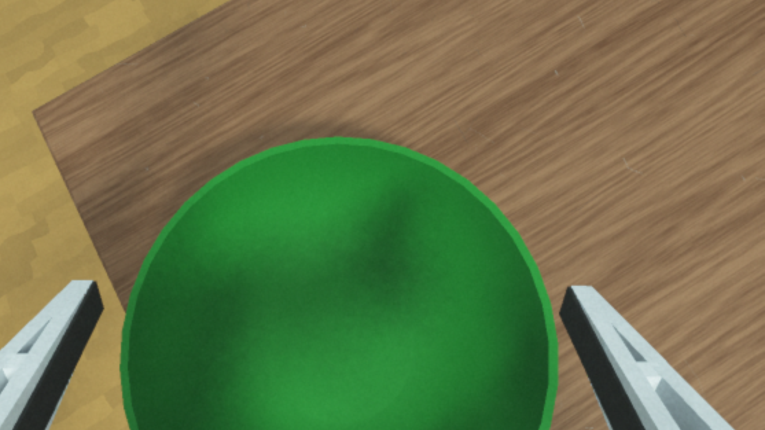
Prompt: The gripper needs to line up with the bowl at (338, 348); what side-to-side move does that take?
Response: Looks like 0.3 centimeters to the right.

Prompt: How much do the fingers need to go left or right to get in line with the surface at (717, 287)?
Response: About 16.1 centimeters to the right, I think.

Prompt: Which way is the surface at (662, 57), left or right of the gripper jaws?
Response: The surface at (662, 57)? right.

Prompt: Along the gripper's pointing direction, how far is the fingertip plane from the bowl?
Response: Approx. 7.3 centimeters.

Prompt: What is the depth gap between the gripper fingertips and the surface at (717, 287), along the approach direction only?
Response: Approx. 8.7 centimeters.

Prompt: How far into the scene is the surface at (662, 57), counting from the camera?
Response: The surface at (662, 57) sits about 26.9 centimeters away.

